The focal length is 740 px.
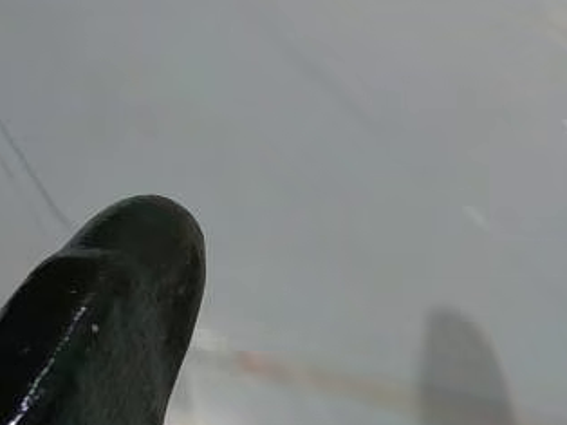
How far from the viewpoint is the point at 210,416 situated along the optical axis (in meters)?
0.126

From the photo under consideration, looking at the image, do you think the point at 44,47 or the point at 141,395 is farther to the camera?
the point at 44,47

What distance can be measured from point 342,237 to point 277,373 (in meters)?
0.050

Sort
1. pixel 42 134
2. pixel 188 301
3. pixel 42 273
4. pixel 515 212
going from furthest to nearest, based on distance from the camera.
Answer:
pixel 515 212
pixel 42 134
pixel 188 301
pixel 42 273

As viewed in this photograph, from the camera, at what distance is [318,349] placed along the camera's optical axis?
0.146 meters

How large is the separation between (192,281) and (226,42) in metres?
0.166

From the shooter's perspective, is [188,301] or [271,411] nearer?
[188,301]

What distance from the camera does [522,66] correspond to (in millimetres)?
347

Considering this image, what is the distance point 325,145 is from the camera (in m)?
0.214

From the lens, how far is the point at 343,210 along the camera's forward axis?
18.9cm

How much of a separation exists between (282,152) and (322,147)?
0.049 feet

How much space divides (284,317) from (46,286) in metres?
0.081

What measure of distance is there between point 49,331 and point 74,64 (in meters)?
0.150

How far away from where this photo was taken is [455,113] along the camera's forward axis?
0.268m

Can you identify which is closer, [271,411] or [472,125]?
[271,411]

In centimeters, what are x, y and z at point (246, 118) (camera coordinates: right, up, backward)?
(-1.0, 2.7, -21.1)

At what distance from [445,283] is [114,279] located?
116 millimetres

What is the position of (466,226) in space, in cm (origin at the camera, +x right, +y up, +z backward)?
(5.2, -0.4, -20.2)

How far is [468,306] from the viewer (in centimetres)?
17.2

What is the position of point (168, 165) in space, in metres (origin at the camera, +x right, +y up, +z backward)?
(-0.027, 0.011, -0.180)

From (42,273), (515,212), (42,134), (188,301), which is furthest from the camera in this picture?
(515,212)

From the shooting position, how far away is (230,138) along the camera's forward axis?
0.200 metres

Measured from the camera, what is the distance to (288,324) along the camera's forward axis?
0.149 m
